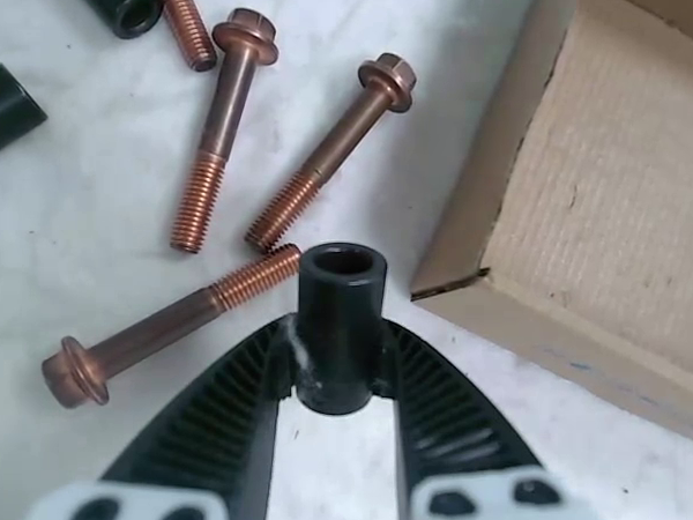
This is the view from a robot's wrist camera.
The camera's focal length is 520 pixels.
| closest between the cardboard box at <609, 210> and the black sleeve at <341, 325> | The black sleeve. |
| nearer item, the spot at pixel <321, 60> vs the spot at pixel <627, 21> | The spot at pixel <321, 60>. |
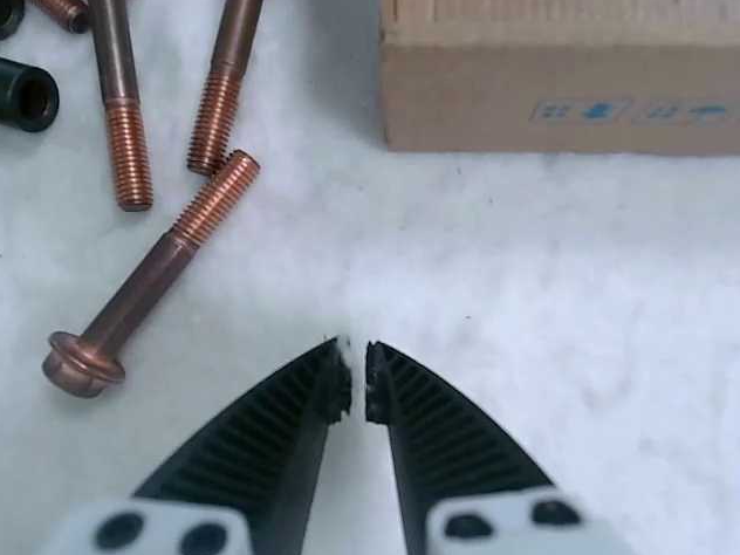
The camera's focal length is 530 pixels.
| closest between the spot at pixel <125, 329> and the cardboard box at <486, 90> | The cardboard box at <486, 90>. |
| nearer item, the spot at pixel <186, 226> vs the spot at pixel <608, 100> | The spot at pixel <608, 100>. |
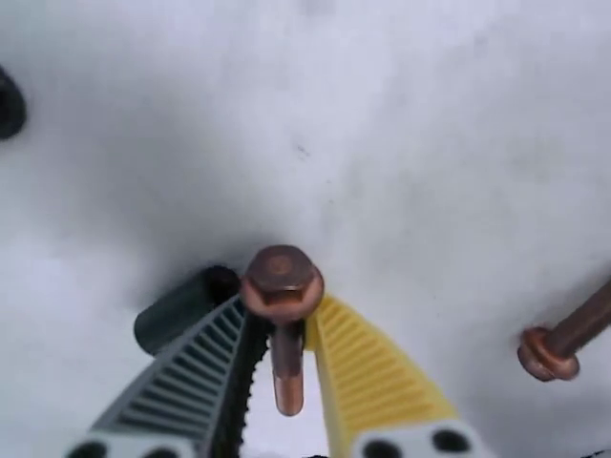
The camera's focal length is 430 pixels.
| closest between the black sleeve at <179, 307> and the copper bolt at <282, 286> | The copper bolt. |
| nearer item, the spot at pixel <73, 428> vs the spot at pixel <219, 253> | The spot at pixel <219, 253>. |
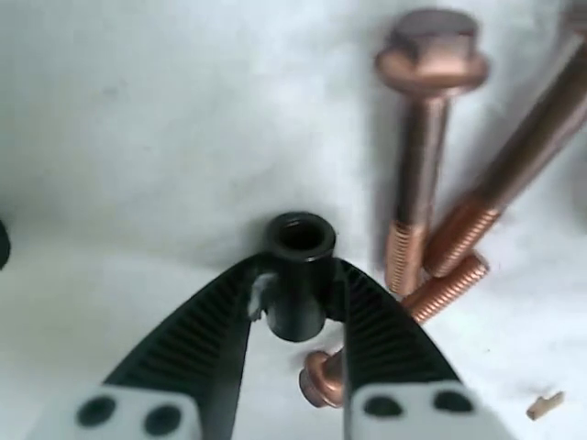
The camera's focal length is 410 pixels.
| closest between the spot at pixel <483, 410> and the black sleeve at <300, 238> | The spot at pixel <483, 410>. |
